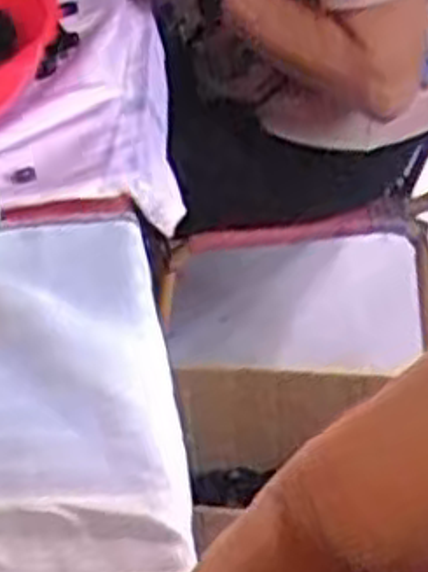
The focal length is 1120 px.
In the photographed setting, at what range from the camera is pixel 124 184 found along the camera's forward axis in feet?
2.600

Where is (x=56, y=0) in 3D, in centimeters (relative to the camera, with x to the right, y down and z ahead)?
(-13.8, -24.8, 99.2)

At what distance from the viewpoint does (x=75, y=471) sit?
22.24 inches

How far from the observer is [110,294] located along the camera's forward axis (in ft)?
2.264

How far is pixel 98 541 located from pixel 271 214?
627 millimetres

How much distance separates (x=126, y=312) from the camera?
2.216 ft

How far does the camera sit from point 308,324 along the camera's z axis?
4.826 ft

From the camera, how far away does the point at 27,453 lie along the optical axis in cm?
57.4

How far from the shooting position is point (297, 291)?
57.73 inches

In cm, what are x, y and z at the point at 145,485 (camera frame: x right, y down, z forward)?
(-3.4, 10.0, 55.6)

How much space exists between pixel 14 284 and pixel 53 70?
309 millimetres

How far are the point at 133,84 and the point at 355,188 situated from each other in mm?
290

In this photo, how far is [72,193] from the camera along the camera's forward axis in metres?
0.779

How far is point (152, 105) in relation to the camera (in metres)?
0.923

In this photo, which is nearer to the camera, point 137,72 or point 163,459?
point 163,459

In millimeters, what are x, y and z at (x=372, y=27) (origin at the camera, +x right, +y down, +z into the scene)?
(129, -212, 961)

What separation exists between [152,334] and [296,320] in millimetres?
813

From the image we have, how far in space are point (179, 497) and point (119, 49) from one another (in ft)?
1.812

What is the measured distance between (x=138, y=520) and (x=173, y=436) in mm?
60
